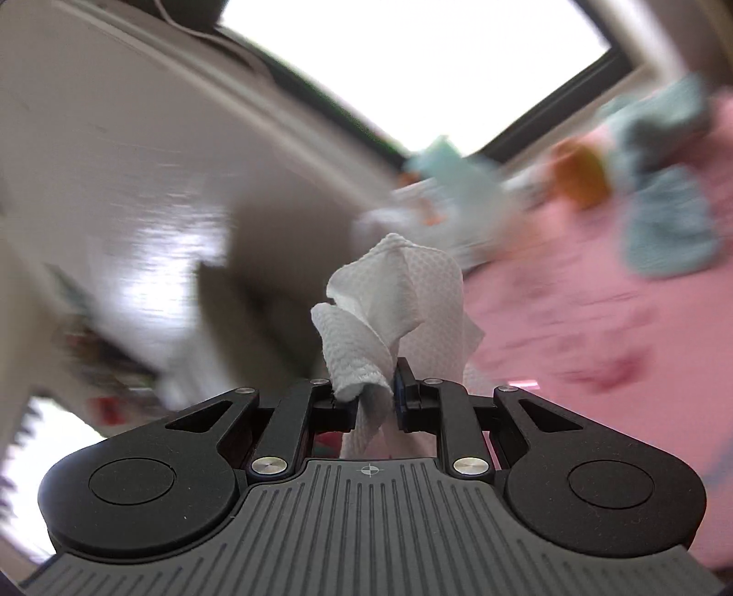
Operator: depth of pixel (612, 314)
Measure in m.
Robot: 0.221
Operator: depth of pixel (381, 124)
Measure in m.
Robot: 0.576
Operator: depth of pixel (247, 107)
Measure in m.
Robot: 0.502
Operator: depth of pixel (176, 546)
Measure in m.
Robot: 0.035
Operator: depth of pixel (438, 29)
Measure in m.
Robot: 0.408
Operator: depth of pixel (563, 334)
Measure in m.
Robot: 0.257
